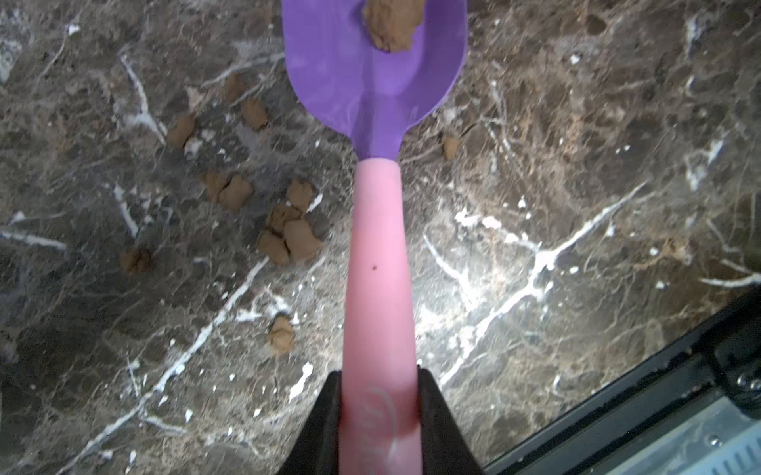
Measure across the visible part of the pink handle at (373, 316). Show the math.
Actual size ≈ 2.1 cm
Endpoints: (345, 316), (412, 316)
Size in the image = 412 − 345 = 67 px
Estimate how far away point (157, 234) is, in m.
0.209
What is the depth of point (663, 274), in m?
0.218
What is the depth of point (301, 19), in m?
0.103
